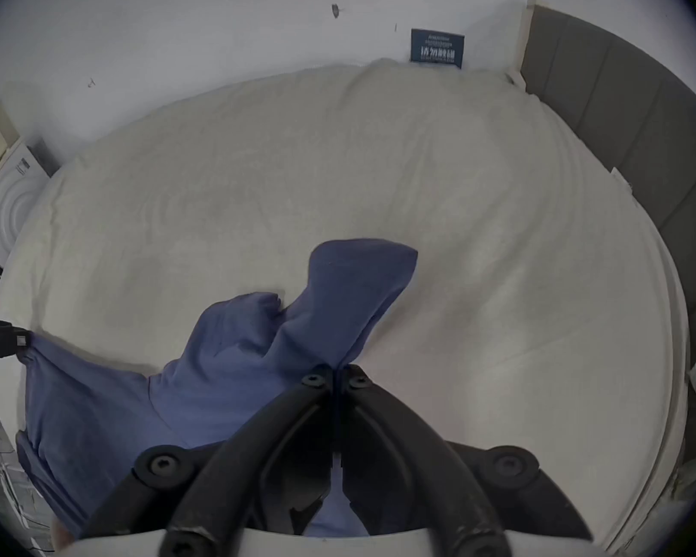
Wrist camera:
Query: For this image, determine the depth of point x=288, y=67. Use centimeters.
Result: about 55.0 centimeters
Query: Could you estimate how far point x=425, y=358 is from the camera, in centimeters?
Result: about 17.6 centimeters
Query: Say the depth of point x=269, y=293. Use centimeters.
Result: about 19.3 centimeters
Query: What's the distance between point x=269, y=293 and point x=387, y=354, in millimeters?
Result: about 106 millimeters
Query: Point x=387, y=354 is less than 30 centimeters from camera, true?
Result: yep
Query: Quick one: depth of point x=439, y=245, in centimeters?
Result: about 21.7 centimeters
